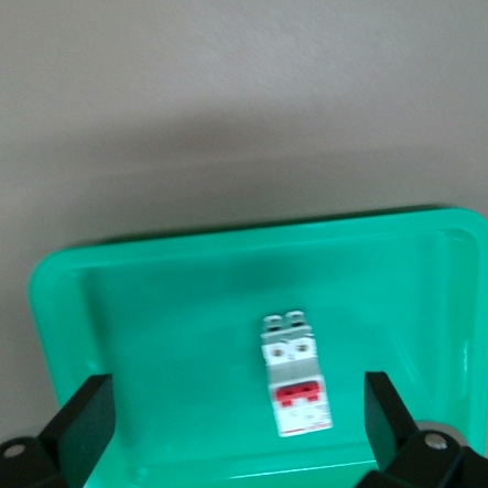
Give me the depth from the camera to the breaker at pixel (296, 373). 0.288 m
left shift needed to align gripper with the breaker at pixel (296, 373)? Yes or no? no
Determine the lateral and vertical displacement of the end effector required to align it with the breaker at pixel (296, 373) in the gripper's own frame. 0.032 m right / 0.055 m down
